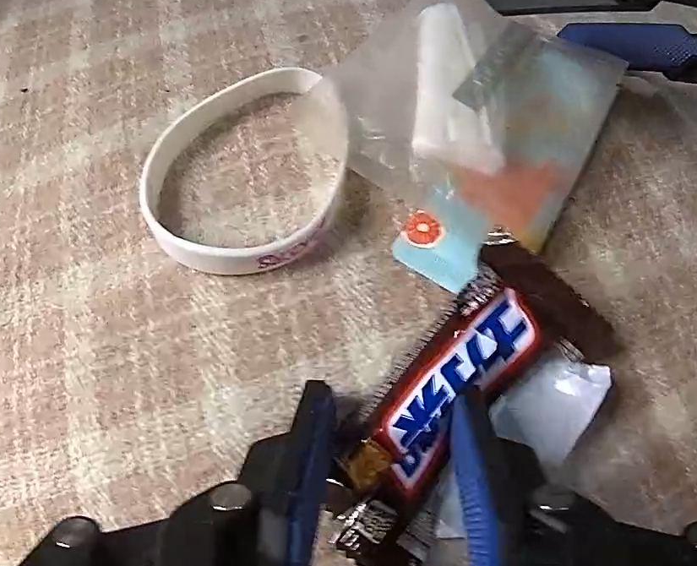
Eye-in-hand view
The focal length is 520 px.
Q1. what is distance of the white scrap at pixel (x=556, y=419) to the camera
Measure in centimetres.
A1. The white scrap at pixel (x=556, y=419) sits about 11.8 cm away.

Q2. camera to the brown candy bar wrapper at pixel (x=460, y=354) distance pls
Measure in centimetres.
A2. About 11.8 cm from the camera.

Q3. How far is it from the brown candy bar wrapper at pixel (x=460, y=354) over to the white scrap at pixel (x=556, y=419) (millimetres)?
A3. That's roughly 30 mm.

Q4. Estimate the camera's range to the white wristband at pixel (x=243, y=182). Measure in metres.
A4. Close to 0.150 m.

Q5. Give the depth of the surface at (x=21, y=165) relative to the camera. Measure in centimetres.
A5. I'd say 14.9 cm.

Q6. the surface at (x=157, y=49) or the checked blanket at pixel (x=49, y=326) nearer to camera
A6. The nearer one is the checked blanket at pixel (x=49, y=326).

